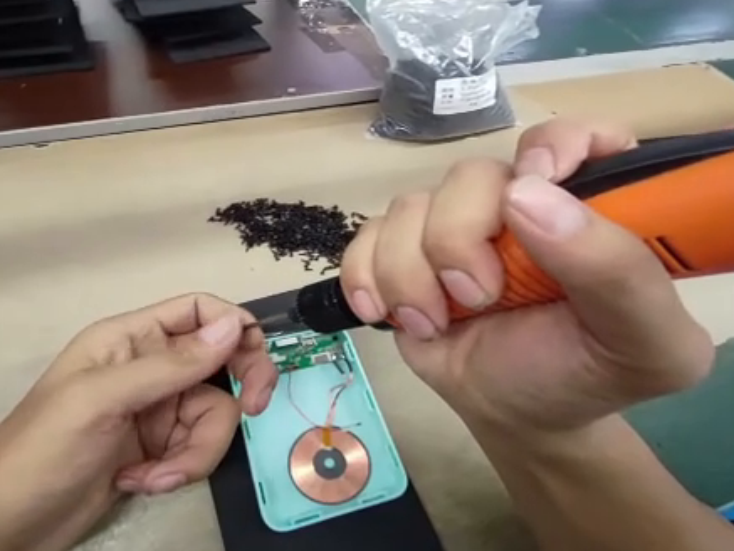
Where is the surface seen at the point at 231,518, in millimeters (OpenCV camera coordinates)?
(-66, 146, 299)

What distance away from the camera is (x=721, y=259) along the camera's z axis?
0.143m

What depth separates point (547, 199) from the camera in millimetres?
129

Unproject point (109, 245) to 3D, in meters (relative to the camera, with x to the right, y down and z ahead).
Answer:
(-0.172, -0.024, 0.346)

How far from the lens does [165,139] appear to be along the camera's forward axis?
40.2 cm

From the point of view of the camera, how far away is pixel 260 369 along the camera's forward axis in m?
0.262

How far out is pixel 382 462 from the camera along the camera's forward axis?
1.041 ft

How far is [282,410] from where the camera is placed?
320 millimetres

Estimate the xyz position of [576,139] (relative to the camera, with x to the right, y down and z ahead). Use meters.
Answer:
(0.057, -0.048, 0.144)

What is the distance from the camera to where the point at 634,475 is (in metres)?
0.218

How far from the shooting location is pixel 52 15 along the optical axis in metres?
0.331

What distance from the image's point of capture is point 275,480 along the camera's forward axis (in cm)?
30.5
